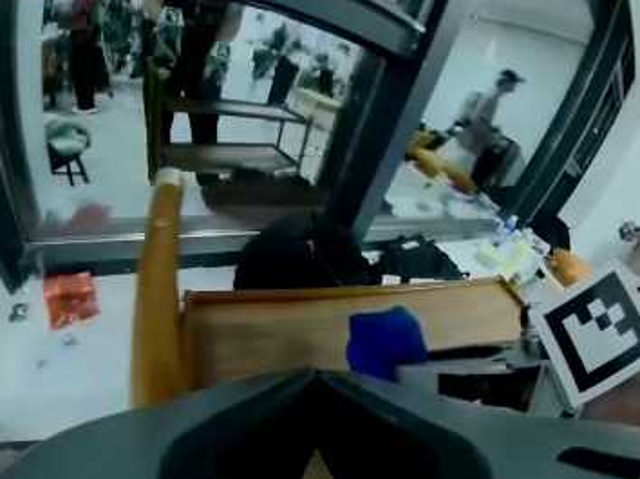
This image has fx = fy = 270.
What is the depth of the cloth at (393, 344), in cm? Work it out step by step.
Actual span: about 7.1 cm
Edge pixels: (346, 352), (423, 340)
Apparent span = sqrt((423 - 346)^2 + (352 - 340)^2) = 78 px
Depth = focal length * actual span / apparent span = 270 * 7.1 / 78 = 24.6 cm
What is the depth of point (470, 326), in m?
0.423
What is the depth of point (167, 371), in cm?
12.4
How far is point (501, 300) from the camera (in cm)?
50.5
